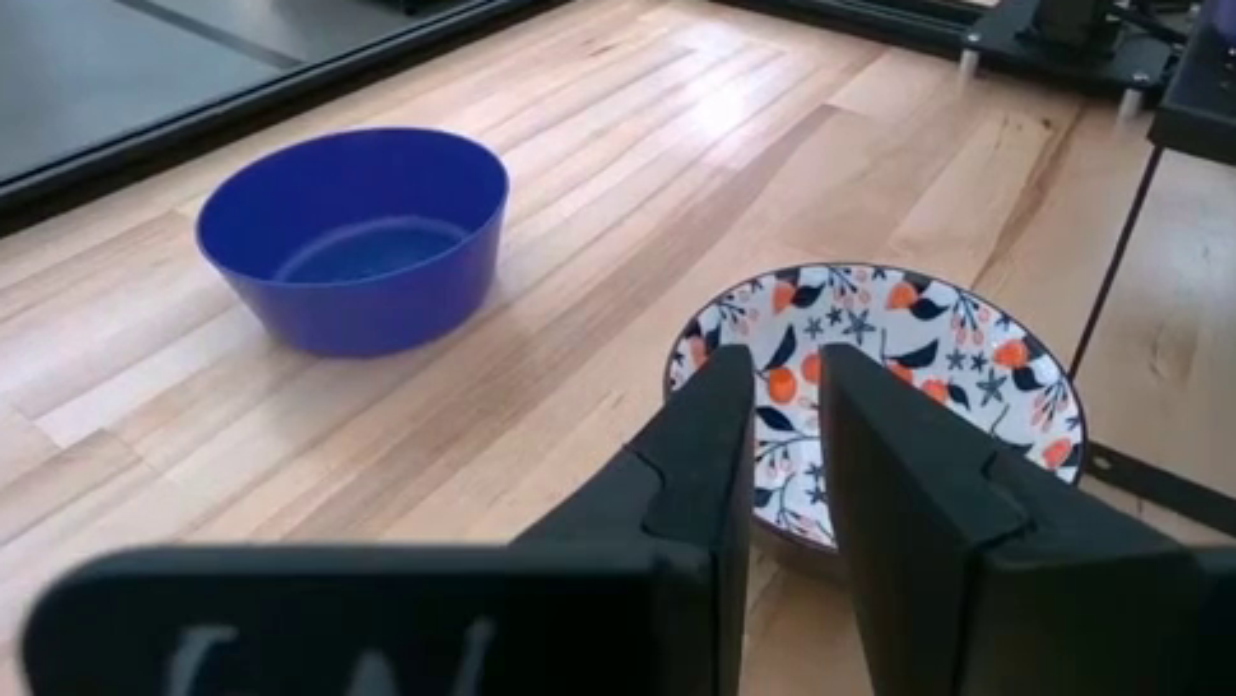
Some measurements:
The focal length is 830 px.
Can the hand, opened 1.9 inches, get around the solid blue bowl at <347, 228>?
No
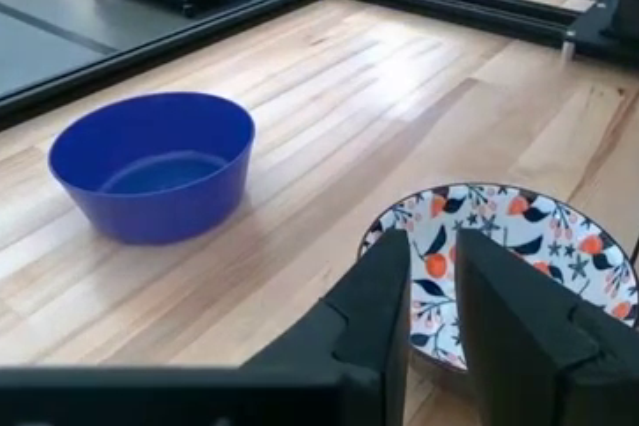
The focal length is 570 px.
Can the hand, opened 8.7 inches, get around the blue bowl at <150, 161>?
Yes
